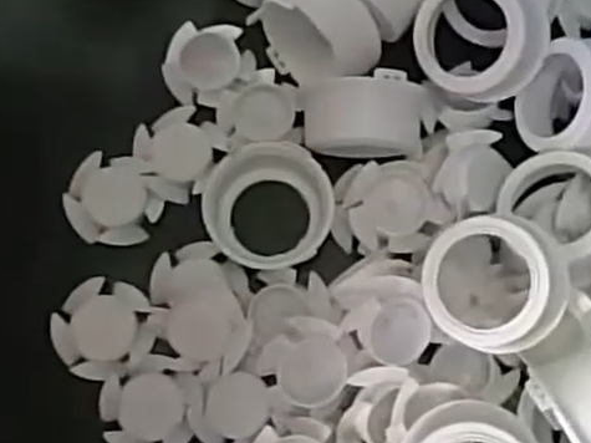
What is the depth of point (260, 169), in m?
0.360
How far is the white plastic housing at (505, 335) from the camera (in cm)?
32.7
